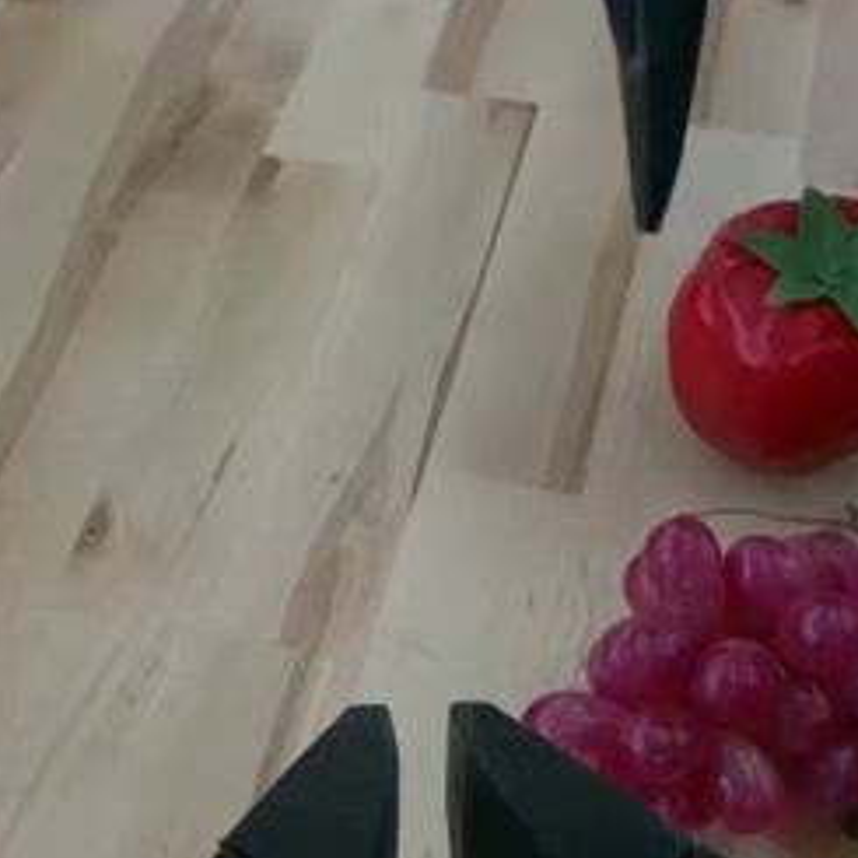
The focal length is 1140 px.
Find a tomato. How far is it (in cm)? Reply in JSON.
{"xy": [803, 327], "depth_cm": 26.3}
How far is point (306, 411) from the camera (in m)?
0.333
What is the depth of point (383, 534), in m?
0.309
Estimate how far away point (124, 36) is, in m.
0.430
